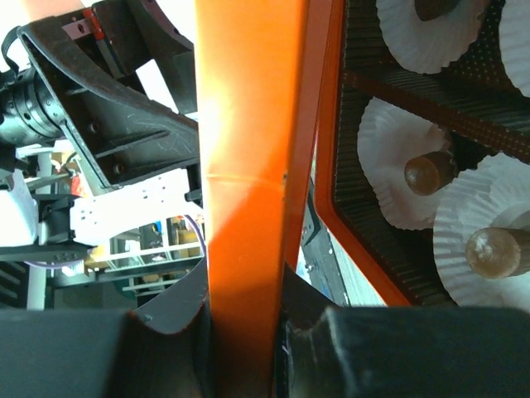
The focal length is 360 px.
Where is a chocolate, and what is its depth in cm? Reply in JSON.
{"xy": [504, 252], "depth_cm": 16.1}
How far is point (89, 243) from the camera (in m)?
0.514
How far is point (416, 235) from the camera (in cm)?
24.5
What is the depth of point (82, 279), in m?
3.652
